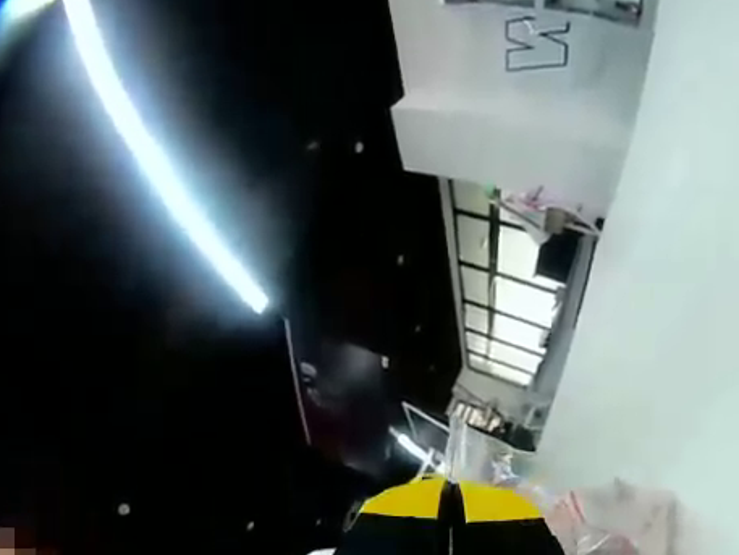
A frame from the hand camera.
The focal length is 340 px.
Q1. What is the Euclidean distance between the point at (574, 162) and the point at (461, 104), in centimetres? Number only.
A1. 100.2

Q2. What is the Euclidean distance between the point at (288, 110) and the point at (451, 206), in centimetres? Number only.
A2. 248.4

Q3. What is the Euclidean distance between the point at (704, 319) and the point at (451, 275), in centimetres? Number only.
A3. 472.5

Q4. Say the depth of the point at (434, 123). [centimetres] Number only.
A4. 268.0

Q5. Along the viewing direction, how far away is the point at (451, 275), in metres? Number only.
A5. 4.756

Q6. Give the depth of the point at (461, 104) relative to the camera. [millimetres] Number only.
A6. 2447

